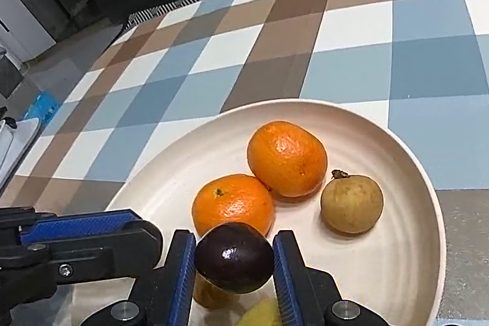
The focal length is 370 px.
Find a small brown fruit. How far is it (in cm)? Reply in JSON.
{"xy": [350, 204], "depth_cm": 15.2}
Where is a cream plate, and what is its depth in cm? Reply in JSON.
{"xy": [401, 265], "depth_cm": 14.1}
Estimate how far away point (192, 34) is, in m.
0.418
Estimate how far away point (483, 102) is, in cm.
17.5
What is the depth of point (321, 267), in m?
0.162
